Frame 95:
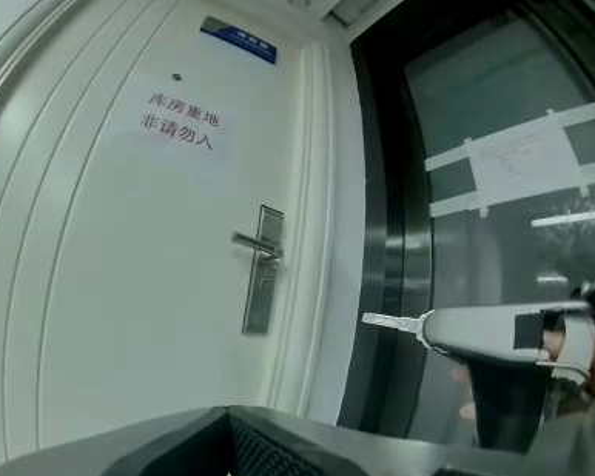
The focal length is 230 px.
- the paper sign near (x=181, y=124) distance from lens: 53.2 centimetres.
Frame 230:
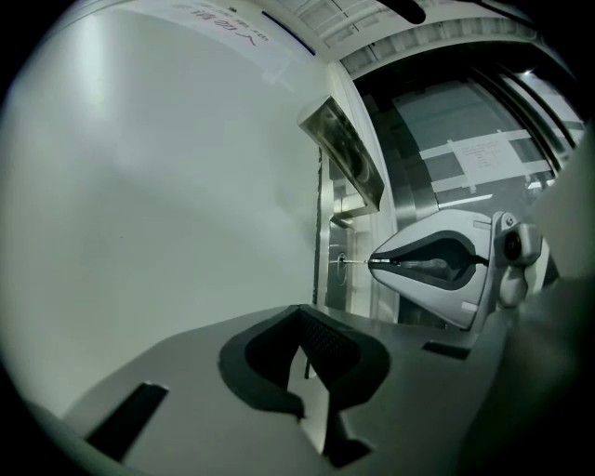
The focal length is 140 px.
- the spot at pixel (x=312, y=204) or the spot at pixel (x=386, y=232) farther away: The spot at pixel (x=386, y=232).
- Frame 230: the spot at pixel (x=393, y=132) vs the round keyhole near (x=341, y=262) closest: The round keyhole near (x=341, y=262).
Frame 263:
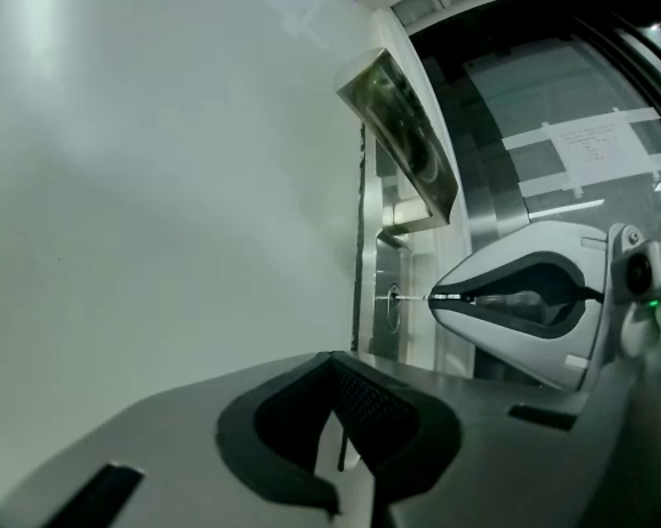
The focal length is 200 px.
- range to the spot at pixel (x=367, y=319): 13.4 centimetres.
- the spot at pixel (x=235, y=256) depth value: 8.2 centimetres.
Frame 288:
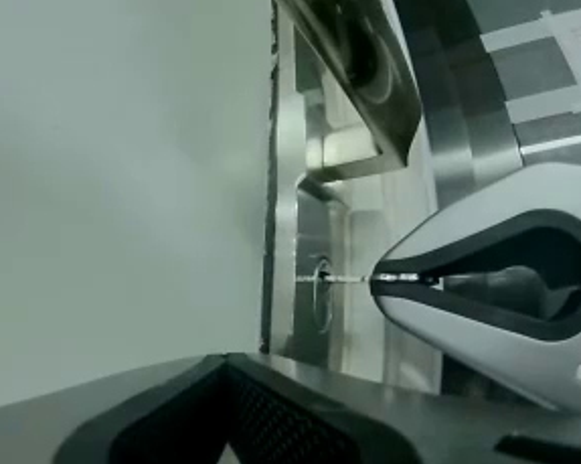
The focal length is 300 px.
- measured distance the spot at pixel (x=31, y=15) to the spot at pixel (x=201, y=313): 11.0 centimetres.
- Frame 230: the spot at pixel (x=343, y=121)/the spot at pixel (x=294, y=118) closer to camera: The spot at pixel (x=343, y=121).
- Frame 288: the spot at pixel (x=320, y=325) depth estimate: 15.5 centimetres.
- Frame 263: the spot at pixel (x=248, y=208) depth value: 8.8 centimetres.
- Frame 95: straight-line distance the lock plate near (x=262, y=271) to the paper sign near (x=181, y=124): 43.0 centimetres.
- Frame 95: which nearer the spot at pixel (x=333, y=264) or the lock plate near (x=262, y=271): The lock plate near (x=262, y=271).
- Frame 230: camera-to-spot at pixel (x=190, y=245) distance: 6.8 centimetres.
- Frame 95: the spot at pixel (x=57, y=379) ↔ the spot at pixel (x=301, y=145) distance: 87.1 centimetres.
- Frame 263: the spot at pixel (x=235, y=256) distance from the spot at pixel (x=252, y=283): 1.4 centimetres.
